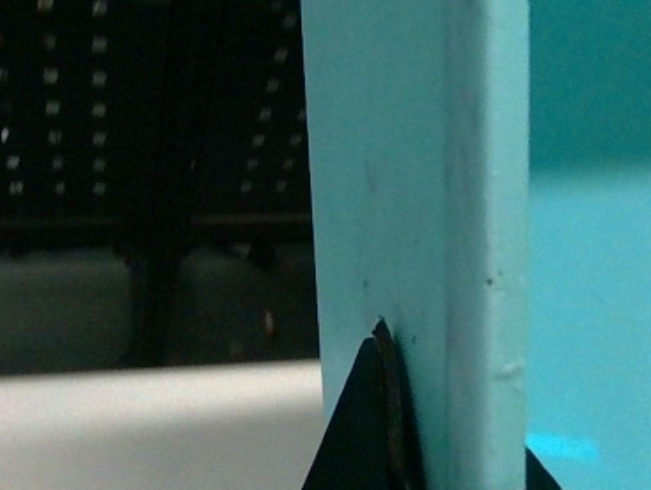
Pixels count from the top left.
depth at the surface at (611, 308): 7 in.
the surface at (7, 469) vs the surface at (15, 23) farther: The surface at (15, 23).
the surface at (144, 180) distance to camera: 28 in.
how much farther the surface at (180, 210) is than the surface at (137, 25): 9 in.
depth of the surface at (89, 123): 25 in.
